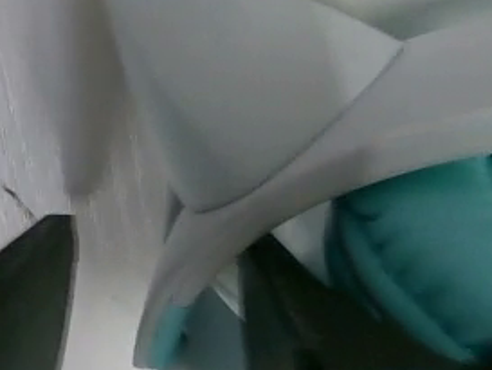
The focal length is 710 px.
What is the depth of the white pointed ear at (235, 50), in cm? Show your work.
Real span ≈ 3.6 cm
Endpoints: (134, 95), (330, 9)
Span in pixels = √((330 - 134)² + (95 - 9)²) = 214 px
Depth = focal length · real span / span in pixels = 710 · 3.6 / 214 = 11.9 cm
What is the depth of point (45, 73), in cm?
13.9
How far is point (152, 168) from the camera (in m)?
0.15
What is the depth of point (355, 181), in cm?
10.3
